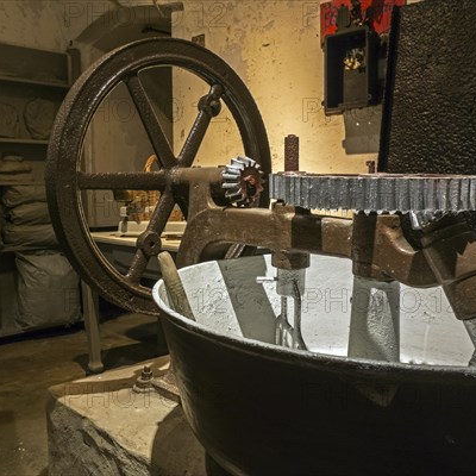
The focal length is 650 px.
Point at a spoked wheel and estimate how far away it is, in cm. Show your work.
Position in the image: (81, 181)
Opposite edges: (79, 271), (198, 45)
Size in pixels = sqrt((198 - 79)^2 + (271 - 45)^2) = 255 px
Physical size: about 75.3 cm
Depth = focal length * physical size / size in pixels = 650 * 75.3 / 255 = 191.9 cm
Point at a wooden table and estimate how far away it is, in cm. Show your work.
Position in the image: (121, 262)
Opposite edges: (89, 370), (135, 237)
Size in pixels = sqrt((135 - 89)^2 + (370 - 237)^2) = 141 px
Physical size: about 72.6 cm
Depth = focal length * physical size / size in pixels = 650 * 72.6 / 141 = 334.7 cm
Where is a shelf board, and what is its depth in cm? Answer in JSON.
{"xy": [0, 77], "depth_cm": 426.1}
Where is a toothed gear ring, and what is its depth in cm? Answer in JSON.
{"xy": [382, 192], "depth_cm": 135.1}
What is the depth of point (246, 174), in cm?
181.2
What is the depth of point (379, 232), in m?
1.435
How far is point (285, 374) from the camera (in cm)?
127.8
